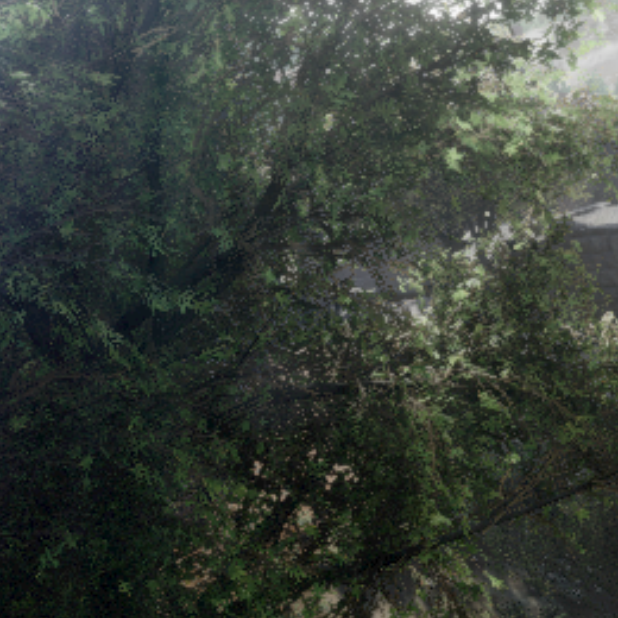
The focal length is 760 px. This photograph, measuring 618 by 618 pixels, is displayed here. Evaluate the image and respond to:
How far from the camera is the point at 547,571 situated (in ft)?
31.6

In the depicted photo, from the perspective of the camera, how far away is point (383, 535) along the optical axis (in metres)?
4.37

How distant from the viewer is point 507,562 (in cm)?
968

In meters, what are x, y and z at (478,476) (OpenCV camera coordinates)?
(0.86, 0.83, 4.03)

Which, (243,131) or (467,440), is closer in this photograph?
(243,131)

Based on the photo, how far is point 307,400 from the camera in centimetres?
442

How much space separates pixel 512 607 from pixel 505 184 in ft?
22.7

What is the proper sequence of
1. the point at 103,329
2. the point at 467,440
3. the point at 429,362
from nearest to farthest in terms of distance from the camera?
1. the point at 103,329
2. the point at 467,440
3. the point at 429,362

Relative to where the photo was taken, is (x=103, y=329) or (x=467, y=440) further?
(x=467, y=440)

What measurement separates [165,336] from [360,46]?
233cm

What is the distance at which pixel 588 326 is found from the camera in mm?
4762

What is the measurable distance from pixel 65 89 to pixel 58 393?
1.34 m

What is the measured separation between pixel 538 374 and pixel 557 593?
6173mm

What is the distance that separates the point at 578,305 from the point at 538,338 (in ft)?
1.08

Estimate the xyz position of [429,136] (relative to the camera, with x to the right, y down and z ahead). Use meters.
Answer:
(0.40, -0.59, 2.53)

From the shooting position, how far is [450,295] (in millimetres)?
5158

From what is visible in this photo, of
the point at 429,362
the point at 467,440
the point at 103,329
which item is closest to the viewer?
the point at 103,329

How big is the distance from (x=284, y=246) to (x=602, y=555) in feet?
27.2

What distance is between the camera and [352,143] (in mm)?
2579

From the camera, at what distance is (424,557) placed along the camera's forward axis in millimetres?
3639

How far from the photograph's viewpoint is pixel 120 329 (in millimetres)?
3553

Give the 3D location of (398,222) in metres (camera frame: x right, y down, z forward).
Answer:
(0.36, -0.37, 3.09)
